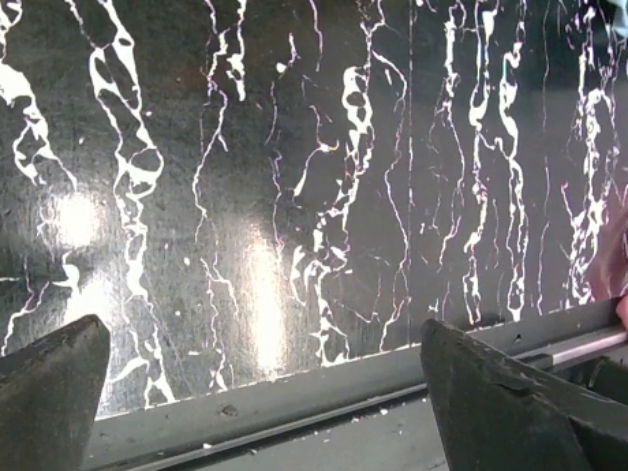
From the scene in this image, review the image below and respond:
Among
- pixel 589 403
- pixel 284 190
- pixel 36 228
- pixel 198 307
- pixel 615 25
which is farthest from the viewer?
pixel 615 25

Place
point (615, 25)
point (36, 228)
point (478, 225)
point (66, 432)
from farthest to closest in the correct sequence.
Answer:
point (615, 25) > point (478, 225) > point (36, 228) > point (66, 432)

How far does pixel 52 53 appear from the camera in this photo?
0.832 feet

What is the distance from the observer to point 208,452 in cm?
32.3

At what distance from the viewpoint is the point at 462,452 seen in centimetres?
11.9

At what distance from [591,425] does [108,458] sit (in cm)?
28.6

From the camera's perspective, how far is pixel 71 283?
262mm

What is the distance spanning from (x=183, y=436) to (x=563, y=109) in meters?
0.442

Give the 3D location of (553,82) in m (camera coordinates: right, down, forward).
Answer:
(0.218, -0.139, 0.507)

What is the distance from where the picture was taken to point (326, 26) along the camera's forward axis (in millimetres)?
351

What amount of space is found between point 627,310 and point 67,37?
24.33 inches

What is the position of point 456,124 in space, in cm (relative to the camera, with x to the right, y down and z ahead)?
(11.1, -8.6, 43.1)

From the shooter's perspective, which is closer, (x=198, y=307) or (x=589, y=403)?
(x=589, y=403)

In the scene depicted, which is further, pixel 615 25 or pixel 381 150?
pixel 615 25

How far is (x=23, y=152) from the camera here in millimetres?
247

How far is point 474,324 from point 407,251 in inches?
4.12

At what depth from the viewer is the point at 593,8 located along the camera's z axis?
0.540 meters

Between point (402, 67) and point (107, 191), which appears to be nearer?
point (107, 191)

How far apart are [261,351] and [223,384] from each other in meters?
0.032

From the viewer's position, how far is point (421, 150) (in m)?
0.408

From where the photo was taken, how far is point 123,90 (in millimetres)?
275

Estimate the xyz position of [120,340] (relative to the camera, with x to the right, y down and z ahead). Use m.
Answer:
(-0.104, 0.057, 0.278)

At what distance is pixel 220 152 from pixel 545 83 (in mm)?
335
